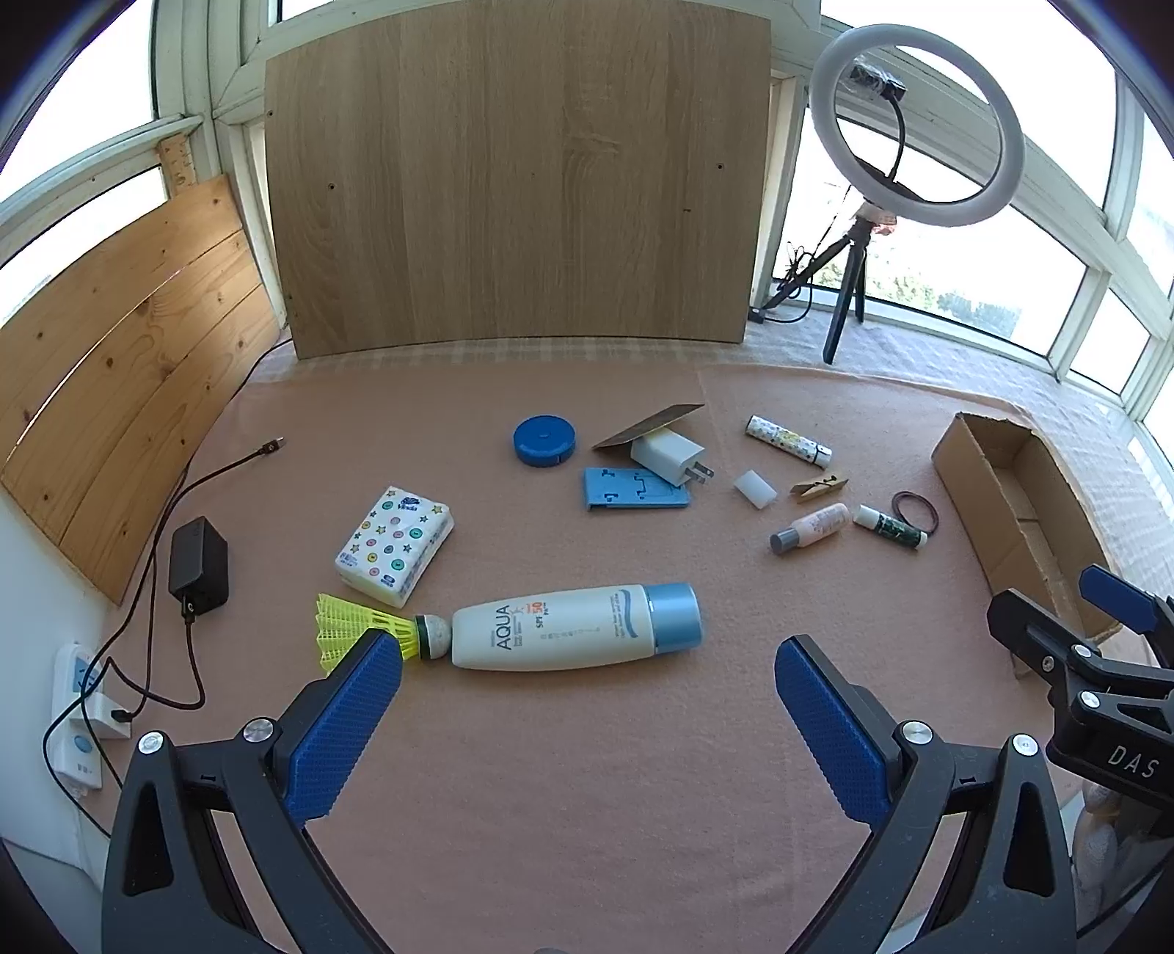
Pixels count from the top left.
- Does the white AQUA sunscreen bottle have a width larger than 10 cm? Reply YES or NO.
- NO
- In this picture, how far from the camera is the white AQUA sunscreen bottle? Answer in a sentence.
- The white AQUA sunscreen bottle appears at a camera distance of 23.9 cm.
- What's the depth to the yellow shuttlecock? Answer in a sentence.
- The yellow shuttlecock has a depth from the camera of 21.0 cm.
